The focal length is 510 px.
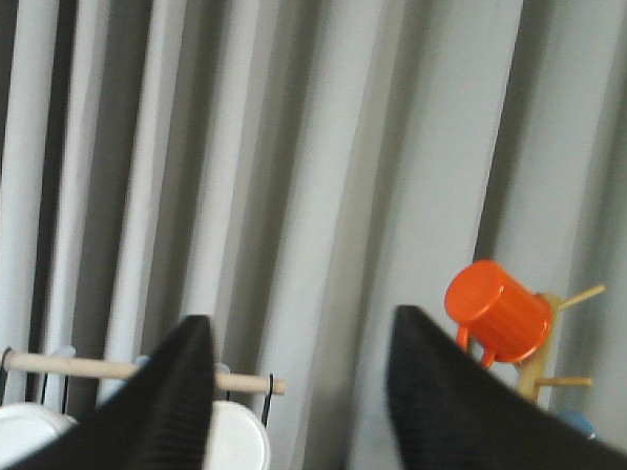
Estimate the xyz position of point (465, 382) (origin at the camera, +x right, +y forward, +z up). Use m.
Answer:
(0.024, 0.083, -0.023)

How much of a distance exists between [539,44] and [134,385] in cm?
62.7

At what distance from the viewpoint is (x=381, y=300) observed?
0.638 metres

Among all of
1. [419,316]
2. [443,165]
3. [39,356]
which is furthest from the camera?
[443,165]

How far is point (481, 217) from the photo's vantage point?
2.018 ft

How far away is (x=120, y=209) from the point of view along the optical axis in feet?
1.818

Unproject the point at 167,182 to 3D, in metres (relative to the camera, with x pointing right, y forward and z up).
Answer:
(-0.150, 0.529, 0.055)

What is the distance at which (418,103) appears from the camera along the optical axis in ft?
1.966

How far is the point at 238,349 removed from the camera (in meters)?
0.605

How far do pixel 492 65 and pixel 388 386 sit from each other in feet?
1.843

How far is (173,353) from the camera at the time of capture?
0.317 ft

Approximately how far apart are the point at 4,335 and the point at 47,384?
0.074m

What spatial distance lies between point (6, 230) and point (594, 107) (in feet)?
2.141

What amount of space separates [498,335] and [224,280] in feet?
0.900

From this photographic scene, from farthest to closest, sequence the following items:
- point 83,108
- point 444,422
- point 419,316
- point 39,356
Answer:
point 83,108, point 39,356, point 419,316, point 444,422

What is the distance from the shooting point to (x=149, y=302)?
0.547m

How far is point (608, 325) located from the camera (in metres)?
0.666

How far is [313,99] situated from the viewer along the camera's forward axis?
553 millimetres

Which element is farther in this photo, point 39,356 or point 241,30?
point 241,30

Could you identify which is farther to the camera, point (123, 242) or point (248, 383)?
point (123, 242)

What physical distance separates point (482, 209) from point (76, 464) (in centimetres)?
59.8

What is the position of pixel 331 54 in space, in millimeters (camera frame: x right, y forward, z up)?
(19, 540, 192)

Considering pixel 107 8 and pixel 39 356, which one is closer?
pixel 39 356
